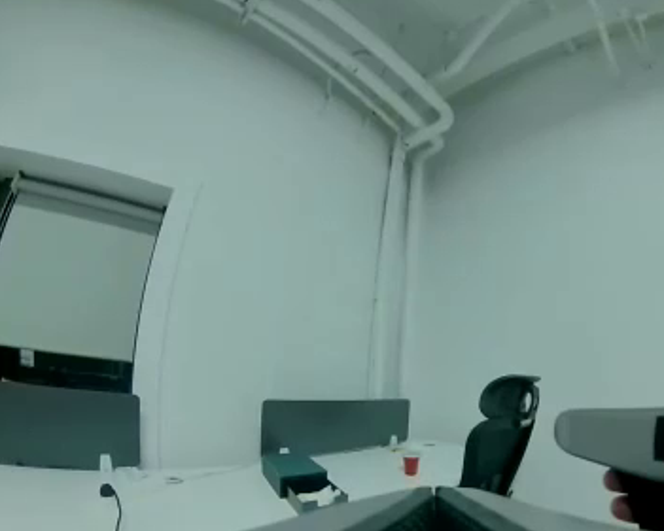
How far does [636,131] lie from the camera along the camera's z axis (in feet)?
3.204

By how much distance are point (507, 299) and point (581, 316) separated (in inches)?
15.48

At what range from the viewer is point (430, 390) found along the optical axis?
1457mm

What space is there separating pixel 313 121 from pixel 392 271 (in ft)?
3.290

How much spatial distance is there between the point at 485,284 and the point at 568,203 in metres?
0.633

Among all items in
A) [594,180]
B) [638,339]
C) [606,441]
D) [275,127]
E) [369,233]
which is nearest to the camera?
[606,441]

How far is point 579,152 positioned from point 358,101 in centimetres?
143.6

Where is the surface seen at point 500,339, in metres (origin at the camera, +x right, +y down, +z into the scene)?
(0.829, 0.343, 1.226)

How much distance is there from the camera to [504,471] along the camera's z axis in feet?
2.579

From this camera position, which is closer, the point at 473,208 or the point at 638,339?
the point at 638,339

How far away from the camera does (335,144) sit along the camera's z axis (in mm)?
1802

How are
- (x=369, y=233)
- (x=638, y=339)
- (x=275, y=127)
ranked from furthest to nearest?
1. (x=369, y=233)
2. (x=275, y=127)
3. (x=638, y=339)

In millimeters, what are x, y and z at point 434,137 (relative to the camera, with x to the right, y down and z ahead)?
(663, -954, 1991)

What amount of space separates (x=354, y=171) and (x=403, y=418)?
4.923ft

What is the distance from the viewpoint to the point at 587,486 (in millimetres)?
613

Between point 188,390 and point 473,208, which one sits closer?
point 188,390

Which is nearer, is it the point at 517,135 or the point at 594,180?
the point at 594,180

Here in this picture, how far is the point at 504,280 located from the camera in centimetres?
132.7

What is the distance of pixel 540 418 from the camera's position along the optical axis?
2.987ft

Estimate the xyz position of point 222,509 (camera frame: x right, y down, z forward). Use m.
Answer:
(-0.346, 0.599, 0.607)

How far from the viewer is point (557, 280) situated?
42.99 inches

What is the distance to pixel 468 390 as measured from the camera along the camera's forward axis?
4.162 ft

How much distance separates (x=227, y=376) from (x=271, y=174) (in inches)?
37.71
